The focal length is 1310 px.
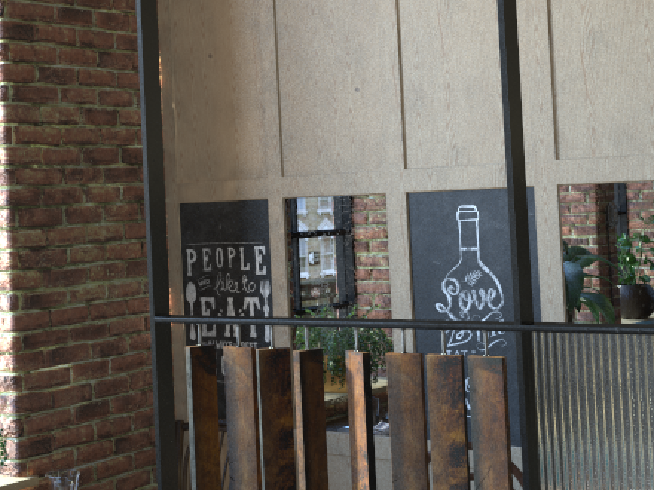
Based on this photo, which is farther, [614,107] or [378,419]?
[378,419]

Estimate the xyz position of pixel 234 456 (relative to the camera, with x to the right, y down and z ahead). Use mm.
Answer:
(-169, 383, 2407)

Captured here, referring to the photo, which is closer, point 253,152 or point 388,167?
point 388,167

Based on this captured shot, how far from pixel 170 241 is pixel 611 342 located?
9.13ft

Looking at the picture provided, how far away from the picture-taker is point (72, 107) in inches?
167

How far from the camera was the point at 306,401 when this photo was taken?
7.58ft

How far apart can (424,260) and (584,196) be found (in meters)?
0.54

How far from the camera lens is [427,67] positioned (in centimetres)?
411

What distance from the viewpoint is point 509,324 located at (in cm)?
210

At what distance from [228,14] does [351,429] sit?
8.17 feet

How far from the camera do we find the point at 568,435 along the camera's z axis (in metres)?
2.10

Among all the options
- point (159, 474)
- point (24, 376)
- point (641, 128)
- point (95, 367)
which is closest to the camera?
point (159, 474)

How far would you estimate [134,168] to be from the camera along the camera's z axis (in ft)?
14.8

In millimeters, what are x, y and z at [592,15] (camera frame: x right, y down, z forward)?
(747, -657, 3840)

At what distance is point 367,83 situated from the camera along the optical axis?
422 centimetres

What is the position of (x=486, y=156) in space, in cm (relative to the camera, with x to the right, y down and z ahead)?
(47, -27, 403)

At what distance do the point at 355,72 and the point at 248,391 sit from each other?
2045mm

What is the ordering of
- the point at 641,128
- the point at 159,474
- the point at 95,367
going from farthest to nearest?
the point at 95,367 → the point at 641,128 → the point at 159,474

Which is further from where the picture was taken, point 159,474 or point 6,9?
point 6,9

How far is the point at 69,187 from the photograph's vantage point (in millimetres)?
4218

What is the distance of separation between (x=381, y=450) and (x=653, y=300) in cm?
99

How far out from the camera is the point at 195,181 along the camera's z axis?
15.1ft

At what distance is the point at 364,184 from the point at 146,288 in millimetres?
880
